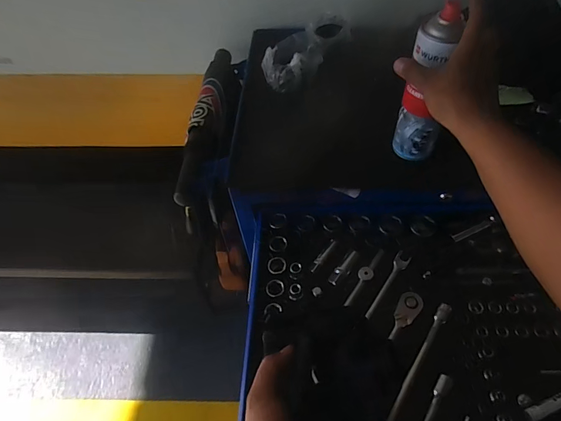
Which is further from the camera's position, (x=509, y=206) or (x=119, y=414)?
(x=119, y=414)

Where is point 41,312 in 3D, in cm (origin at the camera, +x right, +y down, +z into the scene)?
(-88.3, 37.9, 143.8)

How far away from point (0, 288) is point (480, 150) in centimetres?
159.5

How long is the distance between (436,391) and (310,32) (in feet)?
2.18

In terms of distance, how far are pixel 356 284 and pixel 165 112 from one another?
2.932ft

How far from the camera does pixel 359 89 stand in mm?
771

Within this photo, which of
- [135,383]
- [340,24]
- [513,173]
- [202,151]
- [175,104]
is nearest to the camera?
[513,173]

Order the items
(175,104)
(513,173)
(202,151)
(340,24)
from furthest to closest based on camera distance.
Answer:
(175,104)
(340,24)
(202,151)
(513,173)

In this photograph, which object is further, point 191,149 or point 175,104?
point 175,104

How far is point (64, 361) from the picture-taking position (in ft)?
4.42

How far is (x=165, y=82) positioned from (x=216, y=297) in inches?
28.74

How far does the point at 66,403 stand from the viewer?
1.25m

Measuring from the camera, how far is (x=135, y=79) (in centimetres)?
109.4

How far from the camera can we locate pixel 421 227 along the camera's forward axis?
1.851 ft

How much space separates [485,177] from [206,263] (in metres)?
1.09

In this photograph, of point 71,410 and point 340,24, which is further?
point 71,410

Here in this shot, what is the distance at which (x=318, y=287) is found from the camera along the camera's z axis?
0.52 meters

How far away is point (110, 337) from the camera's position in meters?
1.37

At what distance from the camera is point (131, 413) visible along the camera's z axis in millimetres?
1229

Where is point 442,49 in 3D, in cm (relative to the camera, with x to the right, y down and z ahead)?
(19.3, -19.1, 41.4)

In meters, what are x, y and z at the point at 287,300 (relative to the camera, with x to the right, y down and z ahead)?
(0.011, 0.127, 0.511)

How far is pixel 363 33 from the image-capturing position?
73.5 cm

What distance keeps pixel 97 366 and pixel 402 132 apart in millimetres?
1309
